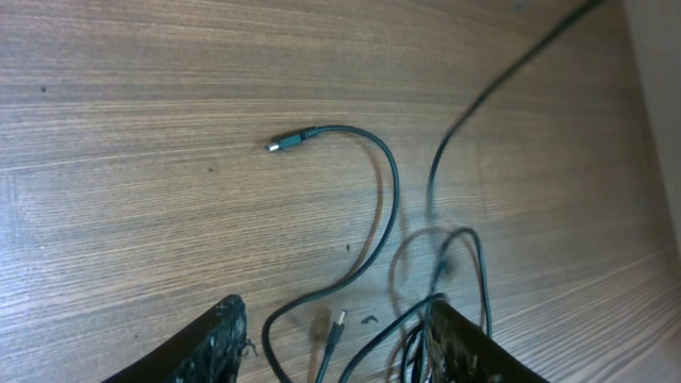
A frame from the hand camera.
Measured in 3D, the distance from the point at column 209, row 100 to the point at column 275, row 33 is 96 mm.
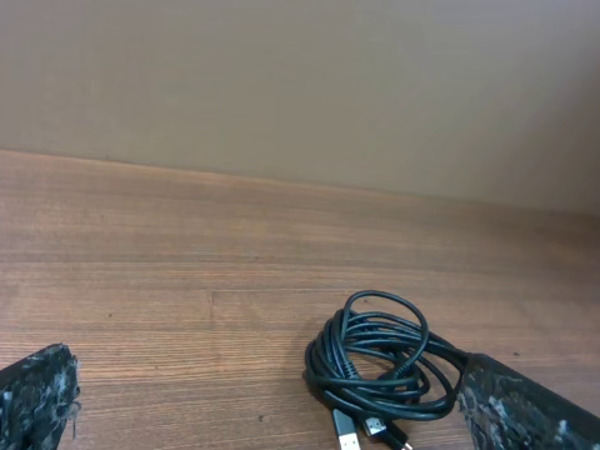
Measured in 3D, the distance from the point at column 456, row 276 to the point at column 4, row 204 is 543 mm.
